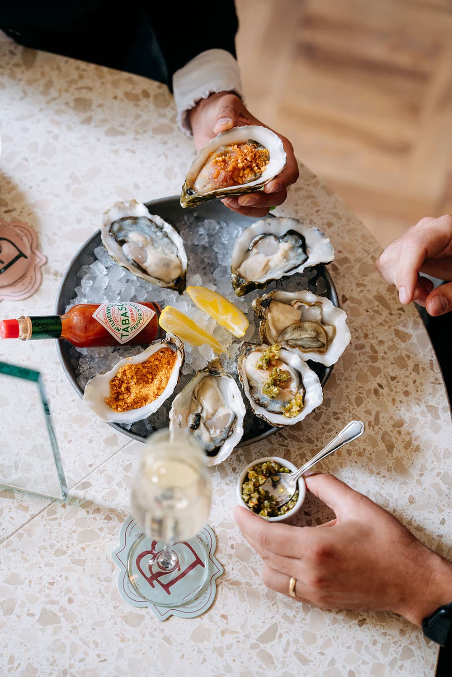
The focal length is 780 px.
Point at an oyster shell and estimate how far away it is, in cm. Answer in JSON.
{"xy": [229, 162], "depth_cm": 73.7}
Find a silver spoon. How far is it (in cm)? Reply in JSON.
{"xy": [290, 479], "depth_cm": 67.3}
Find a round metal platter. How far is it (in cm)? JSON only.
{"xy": [177, 220], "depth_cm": 79.0}
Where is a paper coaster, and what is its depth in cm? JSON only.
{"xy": [148, 546], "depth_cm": 67.6}
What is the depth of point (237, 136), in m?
0.743
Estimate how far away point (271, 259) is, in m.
0.758
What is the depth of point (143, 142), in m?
0.839
